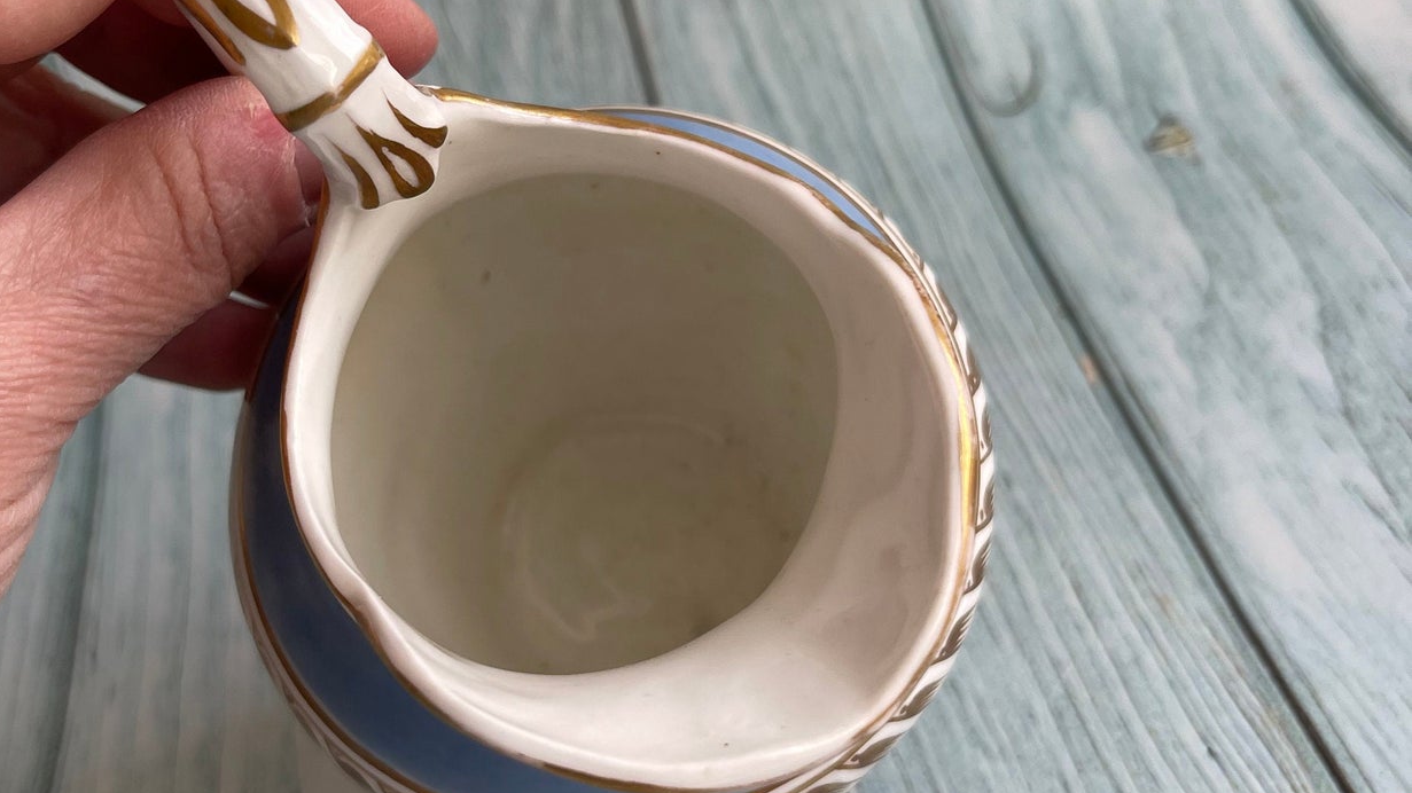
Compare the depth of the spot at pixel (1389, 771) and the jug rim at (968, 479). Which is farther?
spot at pixel (1389, 771)

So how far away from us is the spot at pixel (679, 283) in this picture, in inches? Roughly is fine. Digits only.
9

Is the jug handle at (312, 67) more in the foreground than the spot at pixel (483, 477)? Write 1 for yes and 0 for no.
1

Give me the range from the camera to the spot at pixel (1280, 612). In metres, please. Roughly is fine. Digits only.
0.24

